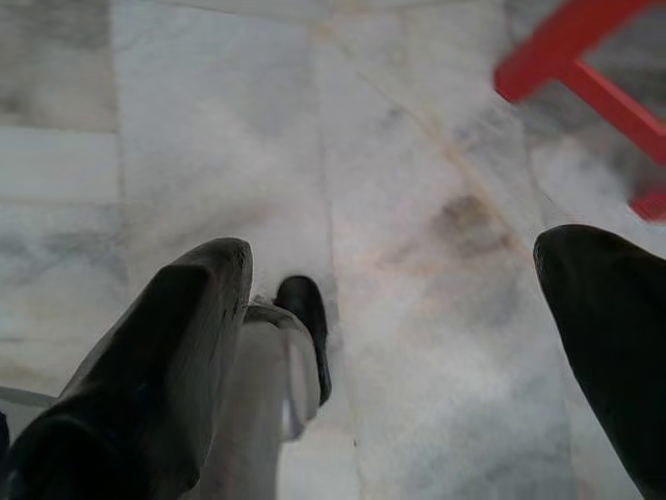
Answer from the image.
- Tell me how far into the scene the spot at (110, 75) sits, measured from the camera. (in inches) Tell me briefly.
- The spot at (110, 75) has a depth from the camera of 26.1in.
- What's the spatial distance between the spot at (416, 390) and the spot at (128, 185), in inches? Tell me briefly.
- The spot at (416, 390) and the spot at (128, 185) sit about 21.3in from each other.
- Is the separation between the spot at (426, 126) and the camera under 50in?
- Yes
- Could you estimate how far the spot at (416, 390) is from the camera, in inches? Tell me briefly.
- The z-distance from the camera to the spot at (416, 390) is 25.1in.
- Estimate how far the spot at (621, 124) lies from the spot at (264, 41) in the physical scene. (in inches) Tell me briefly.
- The spot at (621, 124) lies at a distance from the spot at (264, 41) of about 20.7in.
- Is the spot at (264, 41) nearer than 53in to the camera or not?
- Yes
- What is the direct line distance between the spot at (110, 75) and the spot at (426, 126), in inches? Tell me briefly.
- A straight line from the spot at (110, 75) to the spot at (426, 126) would be 19.9in long.
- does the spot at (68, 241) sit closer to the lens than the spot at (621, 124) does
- No
